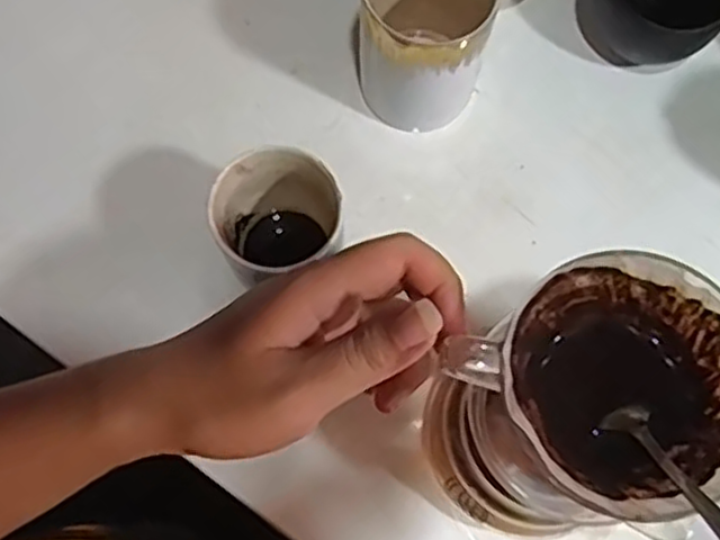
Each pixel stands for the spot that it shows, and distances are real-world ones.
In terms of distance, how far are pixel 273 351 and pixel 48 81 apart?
0.971 ft

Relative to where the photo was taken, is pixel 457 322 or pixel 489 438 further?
pixel 489 438

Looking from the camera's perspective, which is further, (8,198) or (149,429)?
(8,198)

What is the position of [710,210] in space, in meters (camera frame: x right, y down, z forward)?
(0.214, -0.036, 0.479)

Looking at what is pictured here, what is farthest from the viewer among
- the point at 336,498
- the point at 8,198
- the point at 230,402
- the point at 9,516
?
the point at 8,198

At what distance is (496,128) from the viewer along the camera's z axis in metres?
0.489

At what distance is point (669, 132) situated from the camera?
0.494 meters

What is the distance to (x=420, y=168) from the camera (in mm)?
484

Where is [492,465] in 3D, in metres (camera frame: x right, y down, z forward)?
(0.060, 0.088, 0.358)

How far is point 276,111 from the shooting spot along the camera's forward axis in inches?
19.49

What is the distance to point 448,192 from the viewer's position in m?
0.480

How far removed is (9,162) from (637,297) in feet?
1.218

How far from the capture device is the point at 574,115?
0.494 m

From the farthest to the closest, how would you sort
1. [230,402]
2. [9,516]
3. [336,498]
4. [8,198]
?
[8,198] → [336,498] → [9,516] → [230,402]

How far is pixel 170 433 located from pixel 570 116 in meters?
0.326

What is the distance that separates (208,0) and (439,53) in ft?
0.602

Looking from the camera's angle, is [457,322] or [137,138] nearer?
[457,322]

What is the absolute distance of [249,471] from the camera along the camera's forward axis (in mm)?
414

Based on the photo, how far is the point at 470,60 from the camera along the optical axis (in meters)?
0.417

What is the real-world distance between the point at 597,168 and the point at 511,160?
5.5 cm

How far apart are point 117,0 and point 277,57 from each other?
105mm

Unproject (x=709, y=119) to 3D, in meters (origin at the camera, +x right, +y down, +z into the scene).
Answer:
(0.221, -0.095, 0.496)

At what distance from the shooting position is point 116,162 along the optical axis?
0.484 metres
